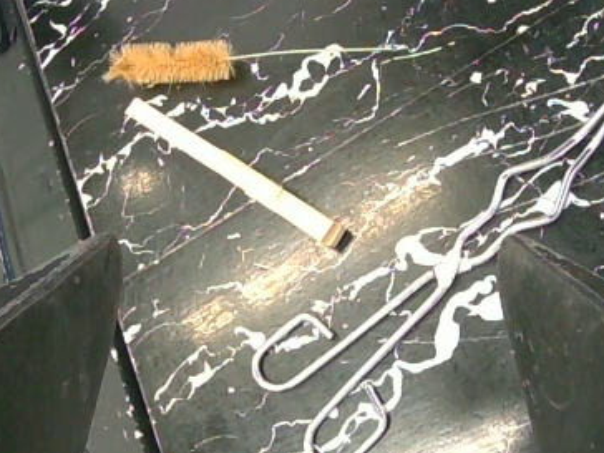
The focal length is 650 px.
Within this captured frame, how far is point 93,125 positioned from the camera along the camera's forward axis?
0.454 metres

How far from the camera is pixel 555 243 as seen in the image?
31.6 cm

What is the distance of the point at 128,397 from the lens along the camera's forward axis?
0.391 meters

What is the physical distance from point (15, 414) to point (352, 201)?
275 millimetres

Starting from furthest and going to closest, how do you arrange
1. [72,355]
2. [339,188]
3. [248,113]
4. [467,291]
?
[248,113]
[339,188]
[467,291]
[72,355]

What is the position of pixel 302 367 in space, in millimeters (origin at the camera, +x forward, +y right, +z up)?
(354, 1, -74)

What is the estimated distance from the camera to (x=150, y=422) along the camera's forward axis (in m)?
0.386

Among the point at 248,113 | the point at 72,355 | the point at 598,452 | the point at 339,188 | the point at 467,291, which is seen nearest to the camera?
the point at 598,452

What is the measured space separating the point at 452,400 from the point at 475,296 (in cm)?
5.1

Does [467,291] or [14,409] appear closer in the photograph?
[14,409]

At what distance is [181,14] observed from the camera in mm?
445

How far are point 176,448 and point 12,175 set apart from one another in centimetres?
23.3

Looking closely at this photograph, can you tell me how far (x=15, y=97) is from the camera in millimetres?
488

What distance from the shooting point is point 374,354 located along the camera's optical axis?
340 mm

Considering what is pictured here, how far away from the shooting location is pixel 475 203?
1.102 feet

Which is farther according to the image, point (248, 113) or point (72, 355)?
point (248, 113)

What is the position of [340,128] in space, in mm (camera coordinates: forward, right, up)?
(376, 23, 57)

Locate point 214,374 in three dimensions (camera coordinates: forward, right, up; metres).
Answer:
(0.374, -0.049, -0.082)

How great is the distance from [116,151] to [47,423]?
13.71 inches

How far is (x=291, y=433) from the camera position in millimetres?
349

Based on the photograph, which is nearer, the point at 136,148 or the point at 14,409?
the point at 14,409

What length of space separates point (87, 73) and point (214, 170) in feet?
0.490

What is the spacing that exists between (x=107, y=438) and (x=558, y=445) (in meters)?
0.327
